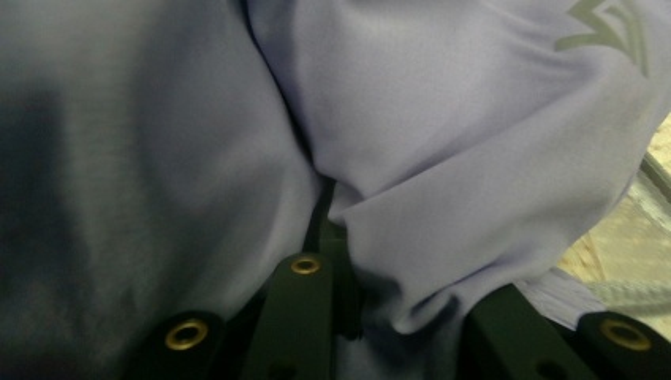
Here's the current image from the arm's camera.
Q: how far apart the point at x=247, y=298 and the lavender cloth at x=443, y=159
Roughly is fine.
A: The Euclidean distance from the point at x=247, y=298 to the lavender cloth at x=443, y=159 measures 55 mm.
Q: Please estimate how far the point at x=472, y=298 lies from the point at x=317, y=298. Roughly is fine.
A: The point at x=472, y=298 and the point at x=317, y=298 sit about 29 mm from each other.
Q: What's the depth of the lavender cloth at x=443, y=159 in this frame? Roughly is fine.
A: The lavender cloth at x=443, y=159 is at a depth of 77 mm.
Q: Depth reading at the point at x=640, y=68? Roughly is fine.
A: From the lens, the point at x=640, y=68 is about 73 mm away.
